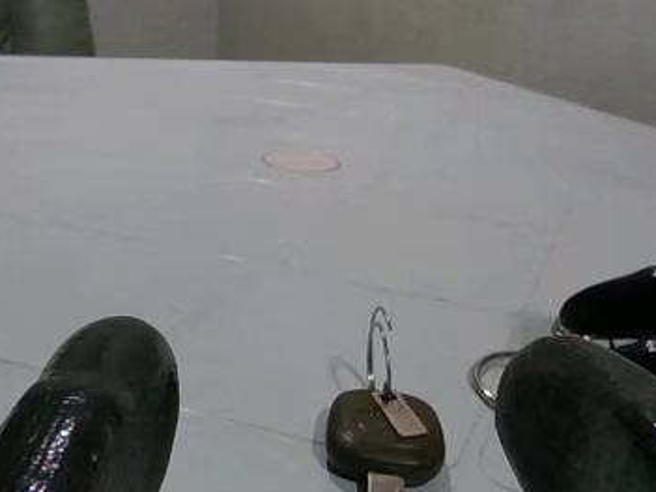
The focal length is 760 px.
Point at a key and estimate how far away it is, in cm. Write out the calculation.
Position in the image: (384, 440)
Opposite edges: (350, 478), (443, 451)
Apparent span = sqrt((443 - 350)^2 + (478 - 451)^2) = 97 px
Physical span ≈ 2.8 cm
Distance = focal length * physical span / apparent span = 760 * 2.8 / 97 = 21.9 cm
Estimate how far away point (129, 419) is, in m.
0.08
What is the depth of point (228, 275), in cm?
32.7
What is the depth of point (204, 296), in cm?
30.7
